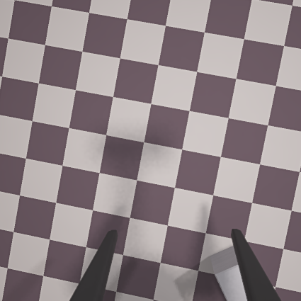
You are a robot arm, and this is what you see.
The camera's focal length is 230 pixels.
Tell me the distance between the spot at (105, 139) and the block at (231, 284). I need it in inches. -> 6.4 in
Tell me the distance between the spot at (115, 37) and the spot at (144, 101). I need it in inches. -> 2.5 in
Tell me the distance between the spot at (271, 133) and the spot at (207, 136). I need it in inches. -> 2.3 in
